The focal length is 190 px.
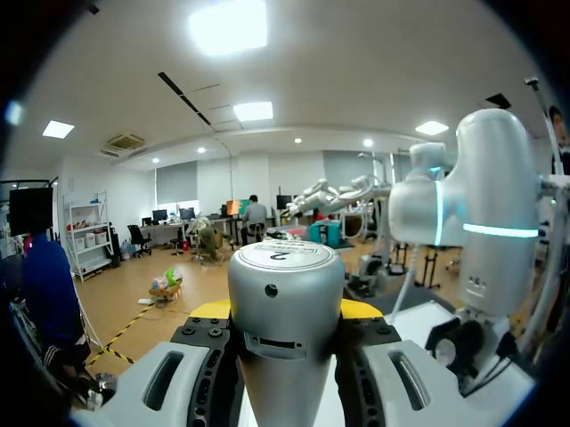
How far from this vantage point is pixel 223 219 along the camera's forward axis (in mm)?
4340

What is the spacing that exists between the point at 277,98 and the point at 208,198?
3318 millimetres

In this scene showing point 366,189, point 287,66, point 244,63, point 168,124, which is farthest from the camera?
point 168,124

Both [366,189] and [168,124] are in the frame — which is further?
[168,124]

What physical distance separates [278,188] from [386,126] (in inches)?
117.70

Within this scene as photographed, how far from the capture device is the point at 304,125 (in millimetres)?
3500

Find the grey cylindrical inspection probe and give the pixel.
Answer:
[285,310]

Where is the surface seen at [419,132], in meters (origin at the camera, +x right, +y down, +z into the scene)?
(3.105, -2.102, 3.387)

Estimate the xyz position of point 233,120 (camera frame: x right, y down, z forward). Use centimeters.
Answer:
(-100.2, -179.3, 294.2)

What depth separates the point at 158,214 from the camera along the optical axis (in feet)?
14.480

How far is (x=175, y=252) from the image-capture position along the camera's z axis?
418.9 cm

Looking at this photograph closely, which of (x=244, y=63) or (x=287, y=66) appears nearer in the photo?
(x=244, y=63)

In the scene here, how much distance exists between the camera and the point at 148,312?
1.526 meters

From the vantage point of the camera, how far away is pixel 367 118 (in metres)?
3.070

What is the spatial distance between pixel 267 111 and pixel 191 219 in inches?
133.54

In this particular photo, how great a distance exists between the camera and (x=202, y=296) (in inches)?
82.43

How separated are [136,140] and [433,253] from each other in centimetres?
623.6

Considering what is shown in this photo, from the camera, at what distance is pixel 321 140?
13.823 feet
